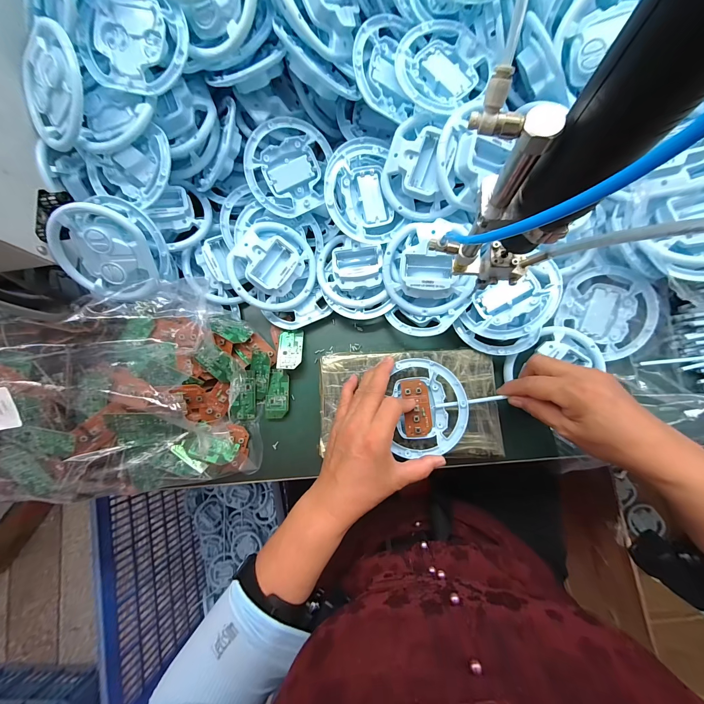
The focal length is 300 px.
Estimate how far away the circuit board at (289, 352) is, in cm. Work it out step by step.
Edge pixels: (291, 331), (288, 370)
True size ~ 4.9 cm
Size in pixels = sqrt((291 - 288)**2 + (370 - 331)**2) = 39 px
Distance = focal length * true size / size in pixels = 300 * 4.9 / 39 = 37.7 cm
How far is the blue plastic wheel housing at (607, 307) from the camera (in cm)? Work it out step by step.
Edge pixels: (569, 280), (650, 338)
True size ~ 11.3 cm
Size in pixels = sqrt((650 - 569)**2 + (338 - 280)**2) = 100 px
Distance = focal length * true size / size in pixels = 300 * 11.3 / 100 = 33.9 cm
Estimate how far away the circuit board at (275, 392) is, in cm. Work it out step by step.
Edge pixels: (278, 370), (276, 419)
True size ~ 6.2 cm
Size in pixels = sqrt((278 - 276)**2 + (419 - 370)**2) = 49 px
Distance = focal length * true size / size in pixels = 300 * 6.2 / 49 = 38.0 cm
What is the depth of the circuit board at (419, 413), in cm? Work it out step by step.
Edge pixels: (413, 378), (420, 438)
True size ~ 6.5 cm
Size in pixels = sqrt((420 - 413)**2 + (438 - 378)**2) = 60 px
Distance = focal length * true size / size in pixels = 300 * 6.5 / 60 = 32.5 cm
